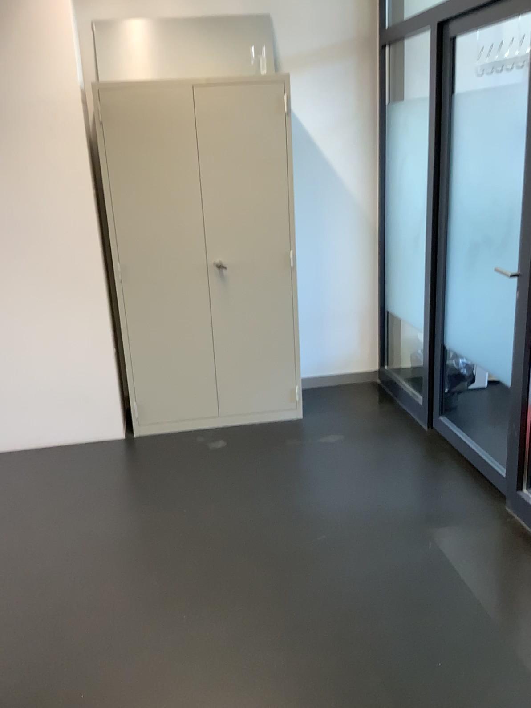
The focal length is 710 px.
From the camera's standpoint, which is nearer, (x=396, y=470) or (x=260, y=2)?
(x=396, y=470)

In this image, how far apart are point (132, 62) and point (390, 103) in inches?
60.1

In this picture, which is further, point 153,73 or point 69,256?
point 153,73

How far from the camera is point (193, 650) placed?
2297 mm

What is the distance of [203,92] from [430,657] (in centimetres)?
281

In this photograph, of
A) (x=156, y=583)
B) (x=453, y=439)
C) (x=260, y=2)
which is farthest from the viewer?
(x=260, y=2)

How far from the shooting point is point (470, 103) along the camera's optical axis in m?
4.14

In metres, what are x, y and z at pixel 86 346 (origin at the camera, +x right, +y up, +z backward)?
(-0.99, 0.04, -3.92)

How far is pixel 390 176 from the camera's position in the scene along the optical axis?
4.41 meters

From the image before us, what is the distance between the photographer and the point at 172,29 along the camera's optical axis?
4075mm

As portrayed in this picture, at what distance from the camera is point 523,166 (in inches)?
106

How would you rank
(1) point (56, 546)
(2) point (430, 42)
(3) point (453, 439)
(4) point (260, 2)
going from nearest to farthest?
(1) point (56, 546) → (2) point (430, 42) → (3) point (453, 439) → (4) point (260, 2)

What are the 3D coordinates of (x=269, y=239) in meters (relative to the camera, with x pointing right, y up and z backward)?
(0.02, 0.62, -3.90)

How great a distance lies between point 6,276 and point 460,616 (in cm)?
275

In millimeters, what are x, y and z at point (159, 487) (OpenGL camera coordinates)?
(-516, -648, -3454)

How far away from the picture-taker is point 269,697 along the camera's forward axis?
2.09 meters

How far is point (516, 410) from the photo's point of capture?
2.92 m

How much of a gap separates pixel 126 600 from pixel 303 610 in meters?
0.65

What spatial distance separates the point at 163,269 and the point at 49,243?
0.61 meters

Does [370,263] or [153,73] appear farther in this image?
[370,263]

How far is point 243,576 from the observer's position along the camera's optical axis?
269 centimetres

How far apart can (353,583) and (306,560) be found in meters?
0.24

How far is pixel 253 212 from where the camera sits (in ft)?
12.7
